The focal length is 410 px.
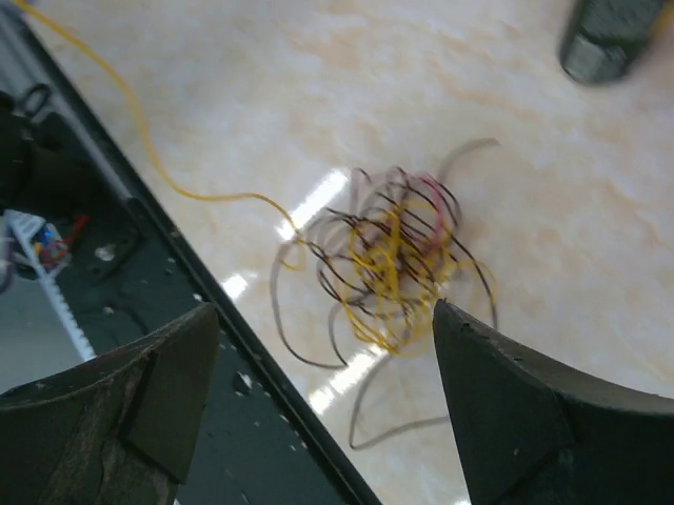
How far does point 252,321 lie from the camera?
13.23 inches

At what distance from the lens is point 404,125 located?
321 millimetres

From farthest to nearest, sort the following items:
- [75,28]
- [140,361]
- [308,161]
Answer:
[75,28]
[308,161]
[140,361]

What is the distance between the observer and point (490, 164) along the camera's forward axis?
29.7 cm

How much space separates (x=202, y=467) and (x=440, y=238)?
0.842ft

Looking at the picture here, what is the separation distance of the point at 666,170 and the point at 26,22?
0.653 m

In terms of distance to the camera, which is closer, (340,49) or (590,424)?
(590,424)

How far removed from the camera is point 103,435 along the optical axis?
0.073m

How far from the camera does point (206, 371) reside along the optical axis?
132mm

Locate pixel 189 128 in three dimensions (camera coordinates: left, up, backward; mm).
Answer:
(138, 119, -385)

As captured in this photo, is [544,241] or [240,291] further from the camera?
[240,291]

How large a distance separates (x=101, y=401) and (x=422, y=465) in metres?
0.261

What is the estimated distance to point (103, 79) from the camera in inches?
16.84

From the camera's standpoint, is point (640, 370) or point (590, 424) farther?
point (640, 370)

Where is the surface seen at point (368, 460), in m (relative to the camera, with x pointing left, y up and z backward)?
(-0.022, -0.146, -0.293)

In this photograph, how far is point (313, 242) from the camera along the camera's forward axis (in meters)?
0.330

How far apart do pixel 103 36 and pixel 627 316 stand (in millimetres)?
544

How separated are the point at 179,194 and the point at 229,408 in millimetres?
194

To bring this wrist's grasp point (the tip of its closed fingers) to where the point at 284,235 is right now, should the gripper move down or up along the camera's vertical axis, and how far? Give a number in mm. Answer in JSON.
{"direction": "up", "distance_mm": 37}

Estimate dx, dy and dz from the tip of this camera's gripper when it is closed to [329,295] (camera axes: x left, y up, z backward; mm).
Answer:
(2, -10, -171)

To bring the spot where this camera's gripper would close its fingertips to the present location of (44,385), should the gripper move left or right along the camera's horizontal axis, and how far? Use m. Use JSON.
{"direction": "left", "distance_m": 0.052}

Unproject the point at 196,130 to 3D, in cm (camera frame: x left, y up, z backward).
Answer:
(13.0, 11.6, -38.1)

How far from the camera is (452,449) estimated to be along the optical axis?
277 millimetres

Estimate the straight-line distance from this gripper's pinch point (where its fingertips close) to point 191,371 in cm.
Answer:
5.1

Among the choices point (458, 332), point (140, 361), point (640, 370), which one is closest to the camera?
point (140, 361)

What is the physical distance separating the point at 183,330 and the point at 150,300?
0.281 metres

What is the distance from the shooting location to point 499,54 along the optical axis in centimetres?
30.7
